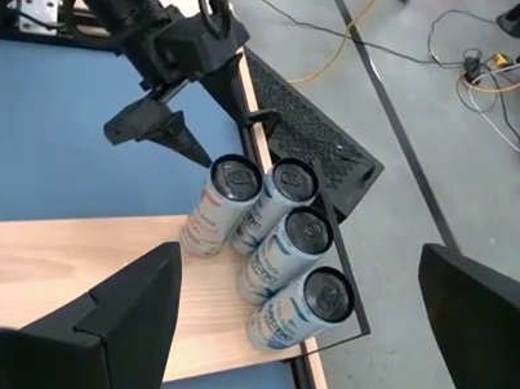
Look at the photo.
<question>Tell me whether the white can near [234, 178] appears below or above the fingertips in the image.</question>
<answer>above</answer>
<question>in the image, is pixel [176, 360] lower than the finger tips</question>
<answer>yes</answer>
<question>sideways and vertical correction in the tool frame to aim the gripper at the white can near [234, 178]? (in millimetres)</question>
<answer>44 millimetres left and 79 millimetres down</answer>
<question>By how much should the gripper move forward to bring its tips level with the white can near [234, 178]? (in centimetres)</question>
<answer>approx. 30.3 centimetres</answer>
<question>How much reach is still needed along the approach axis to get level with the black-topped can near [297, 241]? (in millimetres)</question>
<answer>approx. 270 millimetres</answer>
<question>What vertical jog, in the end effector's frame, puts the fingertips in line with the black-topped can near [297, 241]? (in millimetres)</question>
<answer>133 millimetres down</answer>
